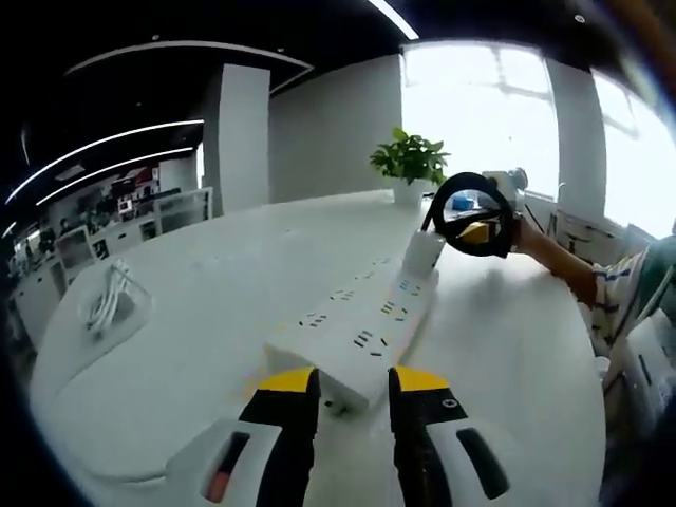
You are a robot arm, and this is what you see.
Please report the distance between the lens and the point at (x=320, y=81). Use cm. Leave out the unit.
232.7
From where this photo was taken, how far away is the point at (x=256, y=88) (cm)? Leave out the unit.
202.0
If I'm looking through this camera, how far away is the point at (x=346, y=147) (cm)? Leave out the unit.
251.9
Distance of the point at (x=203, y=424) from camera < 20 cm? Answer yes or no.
yes
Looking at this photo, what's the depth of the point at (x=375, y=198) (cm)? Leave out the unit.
123.7
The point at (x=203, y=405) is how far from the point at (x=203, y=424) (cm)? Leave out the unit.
1.8
